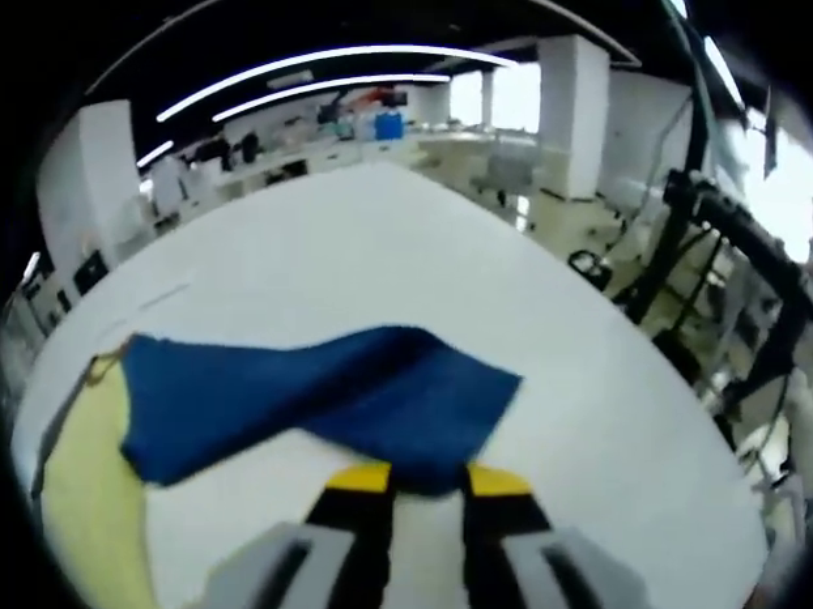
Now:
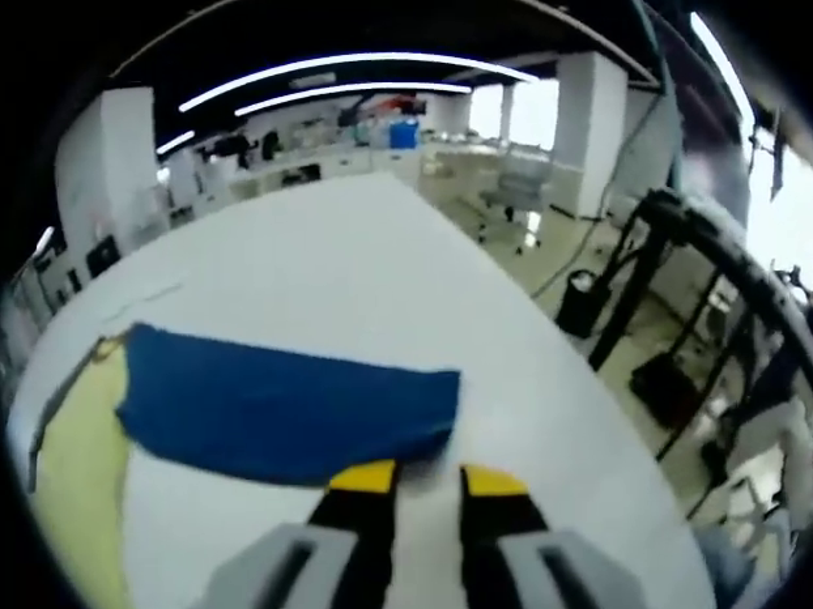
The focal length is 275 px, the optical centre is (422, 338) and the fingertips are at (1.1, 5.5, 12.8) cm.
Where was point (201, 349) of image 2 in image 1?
[209, 356]
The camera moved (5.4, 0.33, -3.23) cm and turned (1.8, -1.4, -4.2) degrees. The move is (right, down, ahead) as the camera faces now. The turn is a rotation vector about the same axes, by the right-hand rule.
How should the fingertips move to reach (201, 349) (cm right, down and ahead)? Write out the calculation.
Match in image 1: (209, 356)
Lens distortion: too large to triangulate
Depth by eye ≈ 20.8 cm
Right of the camera ≈ -21.9 cm
Down from the camera ≈ 1.1 cm
From the fingertips = (right, down, depth) - fingertips = (-21.9, 1.1, 20.8) - (1.1, 5.5, 12.8) = (-23.0, -4.4, 8.0) cm
Would the fingertips close on that exact spot? no
